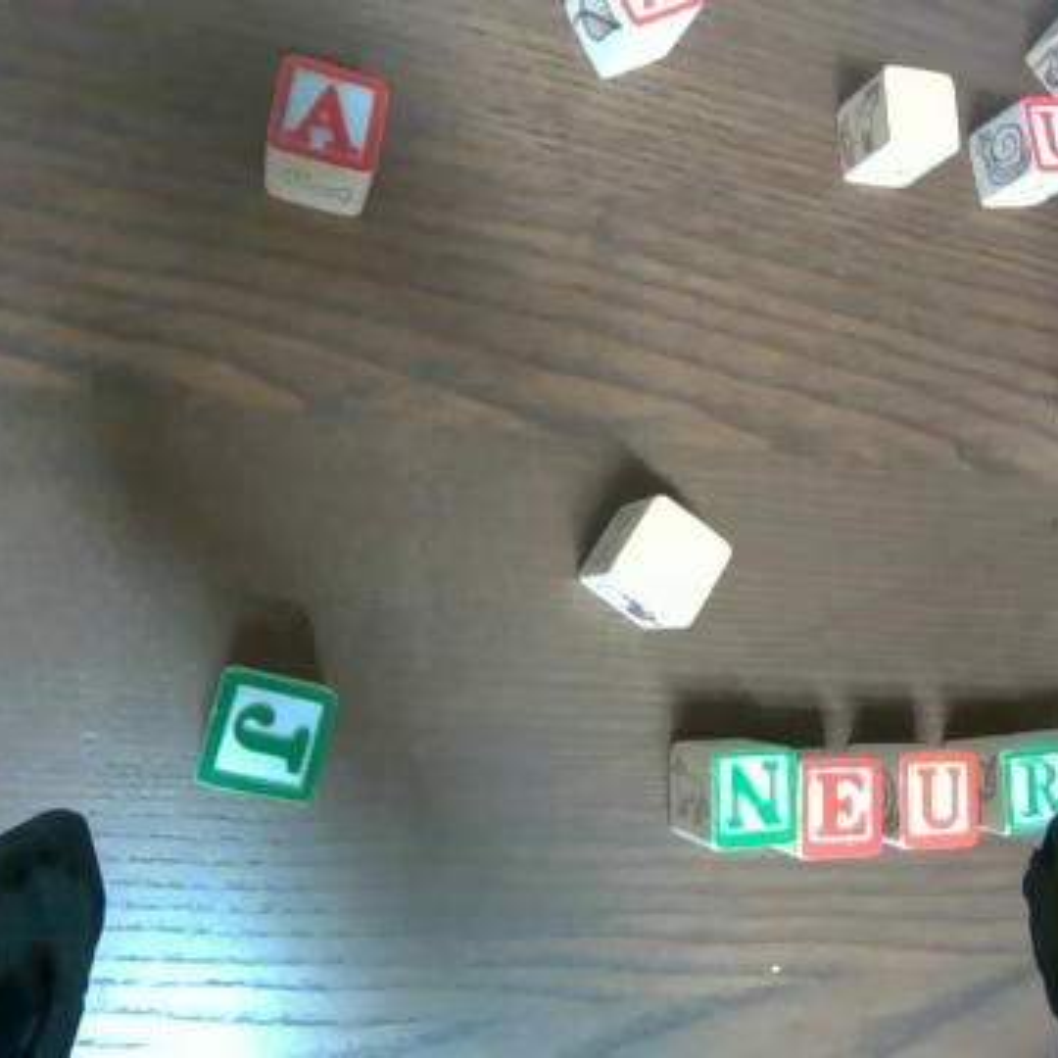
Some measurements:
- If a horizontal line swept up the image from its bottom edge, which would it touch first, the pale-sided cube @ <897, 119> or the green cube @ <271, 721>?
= the green cube
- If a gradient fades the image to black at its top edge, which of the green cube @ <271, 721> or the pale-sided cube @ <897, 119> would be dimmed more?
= the pale-sided cube
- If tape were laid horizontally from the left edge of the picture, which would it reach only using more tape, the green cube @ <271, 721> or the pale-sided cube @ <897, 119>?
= the pale-sided cube
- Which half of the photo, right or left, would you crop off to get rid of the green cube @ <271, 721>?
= left
